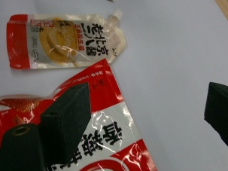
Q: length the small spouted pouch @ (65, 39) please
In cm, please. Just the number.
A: 16.1
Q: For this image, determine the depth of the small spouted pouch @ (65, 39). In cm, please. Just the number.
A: 22.9
